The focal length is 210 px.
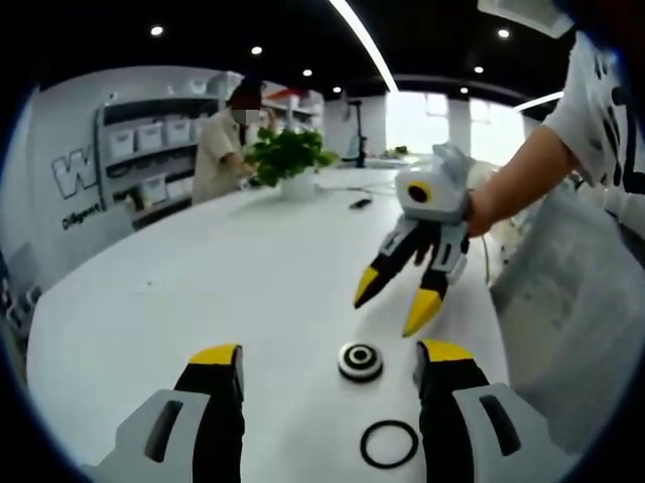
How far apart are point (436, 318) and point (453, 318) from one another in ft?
0.076

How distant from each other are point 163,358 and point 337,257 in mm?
329

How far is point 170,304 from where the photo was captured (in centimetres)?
27.3

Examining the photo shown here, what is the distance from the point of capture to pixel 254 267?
37.5 cm

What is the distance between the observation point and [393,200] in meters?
0.747

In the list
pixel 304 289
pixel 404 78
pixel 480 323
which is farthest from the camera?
pixel 404 78

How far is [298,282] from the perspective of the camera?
1.074 ft

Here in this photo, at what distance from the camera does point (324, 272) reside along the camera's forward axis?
349mm

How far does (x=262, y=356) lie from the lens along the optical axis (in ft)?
0.659

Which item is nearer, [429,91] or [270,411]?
[270,411]

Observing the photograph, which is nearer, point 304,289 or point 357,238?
point 304,289

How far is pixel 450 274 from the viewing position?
0.177m

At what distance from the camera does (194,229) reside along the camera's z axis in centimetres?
60.8

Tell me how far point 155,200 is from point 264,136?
5.786ft

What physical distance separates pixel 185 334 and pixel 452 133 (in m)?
5.119

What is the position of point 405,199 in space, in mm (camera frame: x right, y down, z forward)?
(87, -52, 224)

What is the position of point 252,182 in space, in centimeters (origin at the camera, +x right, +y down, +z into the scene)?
(-44.4, -38.1, 118.4)
